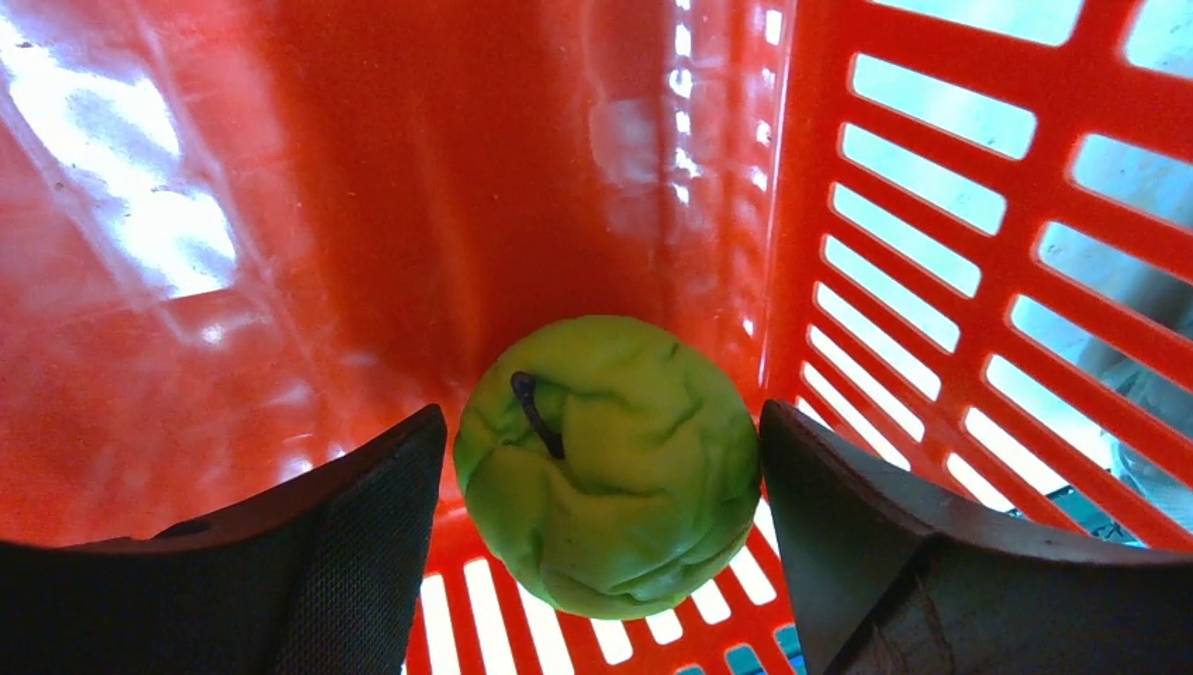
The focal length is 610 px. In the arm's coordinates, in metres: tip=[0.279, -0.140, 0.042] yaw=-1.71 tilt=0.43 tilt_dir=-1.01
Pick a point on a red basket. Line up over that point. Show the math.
Red basket: pixel (441, 175)
Spot straight below the gripper: (606, 416)
Error right in the image ≈ -0.029 m
Error up in the image ≈ 0.057 m
Image right, in the arm's axes = (cos(yaw), sin(yaw)) = (cos(-1.71), sin(-1.71)) = (-0.139, -0.990)
Image up, in the arm's axes = (-sin(yaw), cos(yaw)) = (0.990, -0.139)
Move = error right * image right + error up * image up = -0.029 * (-0.139, -0.990) + 0.057 * (0.990, -0.139) = (0.060, 0.021) m
Target = tip + move = (0.279, -0.140) + (0.060, 0.021) = (0.339, -0.119) m
Distance to move = sqrt(0.060^2 + 0.021^2) = 0.064 m
Lined up before moving (within 0.02 m)? 0.064 >= 0.02, so no
